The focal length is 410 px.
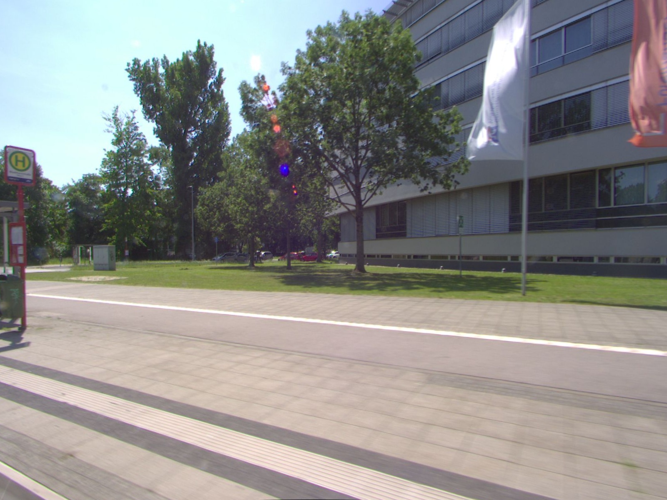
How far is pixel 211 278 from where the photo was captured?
16.6 meters

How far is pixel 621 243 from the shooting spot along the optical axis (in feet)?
61.1

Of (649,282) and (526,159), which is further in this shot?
(649,282)

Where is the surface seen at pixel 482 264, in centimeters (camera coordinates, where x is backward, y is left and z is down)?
(-2415, -857, 84)

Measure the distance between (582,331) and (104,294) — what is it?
39.2 ft

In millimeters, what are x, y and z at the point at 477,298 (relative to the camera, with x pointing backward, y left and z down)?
(-9852, -3376, 1099)

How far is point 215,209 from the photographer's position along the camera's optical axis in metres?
35.4

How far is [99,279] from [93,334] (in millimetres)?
12313

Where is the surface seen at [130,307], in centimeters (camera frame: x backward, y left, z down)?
(-938, 480, 130)

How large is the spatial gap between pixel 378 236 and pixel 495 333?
90.0ft

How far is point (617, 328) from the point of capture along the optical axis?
6.42 m

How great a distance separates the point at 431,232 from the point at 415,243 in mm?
1759

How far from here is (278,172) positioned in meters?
18.0

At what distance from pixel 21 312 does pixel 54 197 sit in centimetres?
6064

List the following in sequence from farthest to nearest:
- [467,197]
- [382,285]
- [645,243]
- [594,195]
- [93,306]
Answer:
[467,197]
[594,195]
[645,243]
[382,285]
[93,306]

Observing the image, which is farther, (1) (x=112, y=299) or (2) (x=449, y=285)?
(2) (x=449, y=285)

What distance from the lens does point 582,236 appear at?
1980 cm

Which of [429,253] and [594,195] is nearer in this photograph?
[594,195]

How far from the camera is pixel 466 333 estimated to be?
630 cm

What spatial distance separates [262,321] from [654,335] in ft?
19.7

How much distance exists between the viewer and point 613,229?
19.0m

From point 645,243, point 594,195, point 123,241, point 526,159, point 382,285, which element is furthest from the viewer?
point 123,241

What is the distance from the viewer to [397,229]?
102ft
